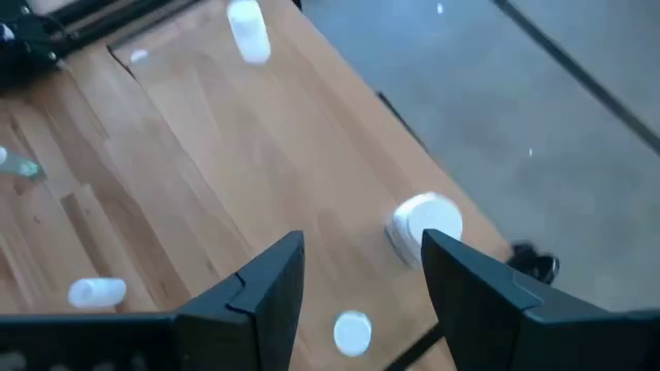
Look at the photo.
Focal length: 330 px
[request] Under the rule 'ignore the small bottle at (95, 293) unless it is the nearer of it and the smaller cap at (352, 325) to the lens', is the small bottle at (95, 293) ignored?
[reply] yes
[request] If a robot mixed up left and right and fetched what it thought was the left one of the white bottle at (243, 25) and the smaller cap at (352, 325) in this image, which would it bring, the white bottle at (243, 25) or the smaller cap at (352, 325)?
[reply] the smaller cap
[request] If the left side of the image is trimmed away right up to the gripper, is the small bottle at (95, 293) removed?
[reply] yes
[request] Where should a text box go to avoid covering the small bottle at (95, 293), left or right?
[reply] right
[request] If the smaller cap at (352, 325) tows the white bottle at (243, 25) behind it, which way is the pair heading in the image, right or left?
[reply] right
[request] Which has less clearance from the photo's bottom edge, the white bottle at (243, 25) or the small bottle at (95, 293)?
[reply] the small bottle
